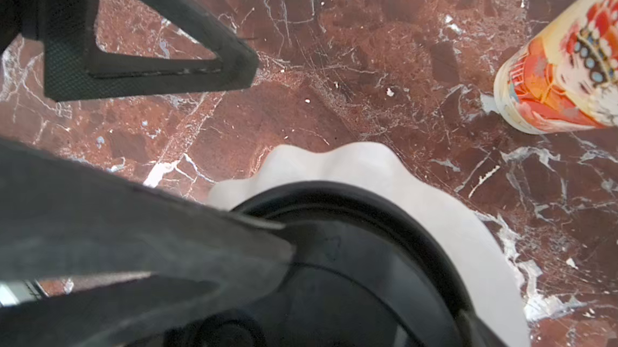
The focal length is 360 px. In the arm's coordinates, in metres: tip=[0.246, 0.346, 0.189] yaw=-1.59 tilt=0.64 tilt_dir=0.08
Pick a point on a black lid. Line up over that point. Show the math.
Black lid: pixel (338, 328)
Where the gripper would land: (313, 329)
Gap right in the image ≈ 0.007 m
Gap up in the image ≈ 0.003 m
Image right, in the arm's axes = (cos(yaw), sin(yaw)) = (cos(-1.59), sin(-1.59)) = (-0.019, -1.000)
Image up, in the arm's axes = (-sin(yaw), cos(yaw)) = (1.000, -0.019)
Move = gap right × image right + gap up × image up = 0.007 × (-0.019, -1.000) + 0.003 × (1.000, -0.019) = (0.003, -0.007) m
New position = tip + move = (0.246, 0.346) + (0.003, -0.007) = (0.249, 0.339) m
Distance to move = √(0.003² + (-0.007)²) = 0.008 m
Lined up already (within 0.02 m)? 0.008 < 0.02, so yes
